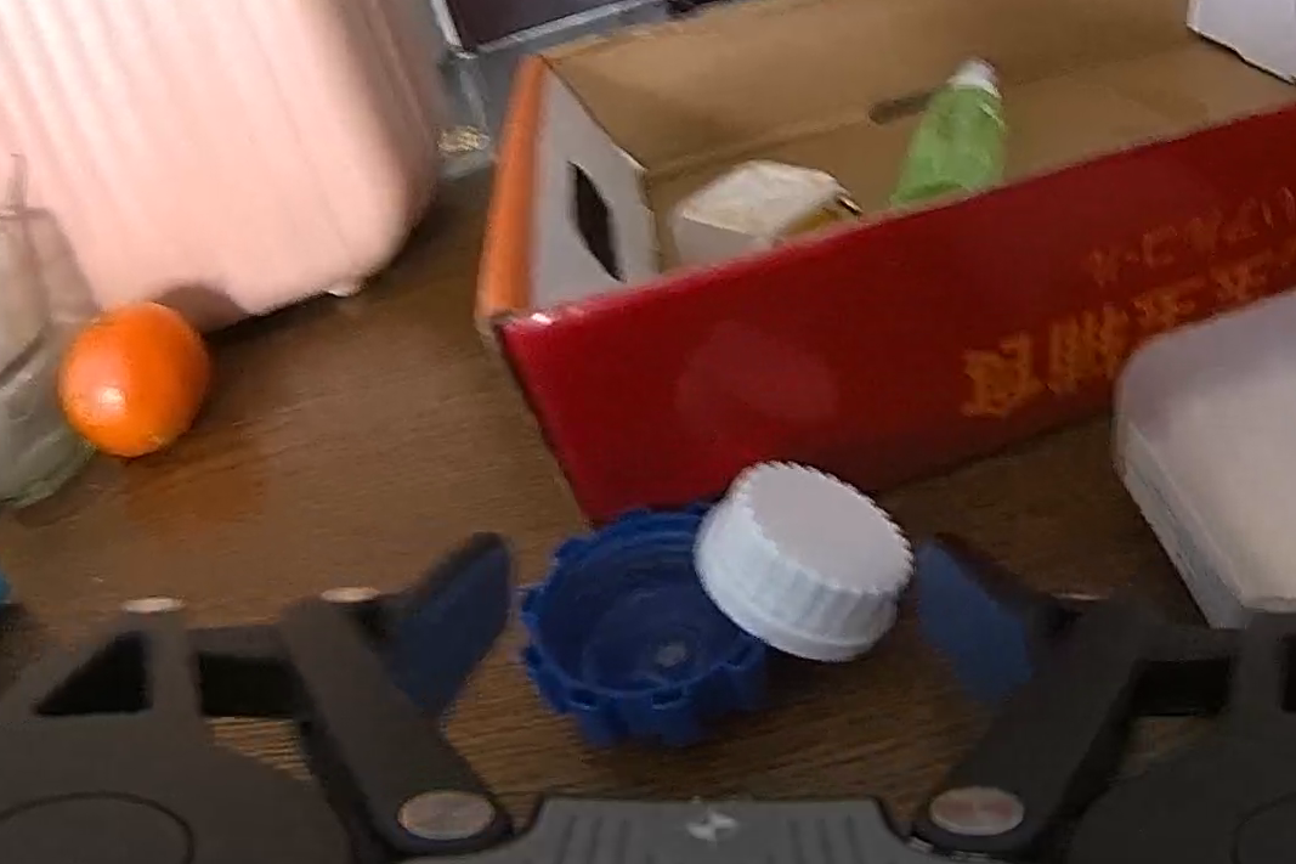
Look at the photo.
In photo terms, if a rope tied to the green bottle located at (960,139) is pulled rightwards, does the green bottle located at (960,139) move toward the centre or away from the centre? Away from the centre.
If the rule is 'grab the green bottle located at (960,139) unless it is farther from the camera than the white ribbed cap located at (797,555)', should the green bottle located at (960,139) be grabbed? No.
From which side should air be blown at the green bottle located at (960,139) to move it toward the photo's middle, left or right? Right.
